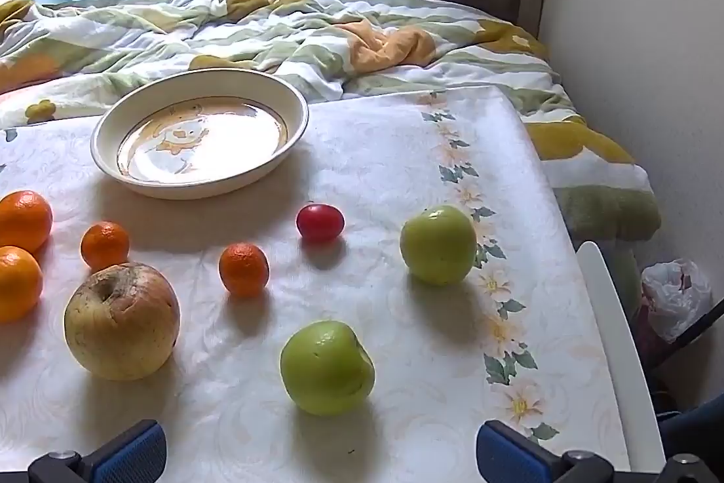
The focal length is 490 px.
- Measured side to side, is the green apple at (x=327, y=367) larger than 30 mm? (Y/N)
= Y
- What's the depth to the green apple at (x=327, y=367) in millimeters? A rough figure will do. Just the number.
= 247
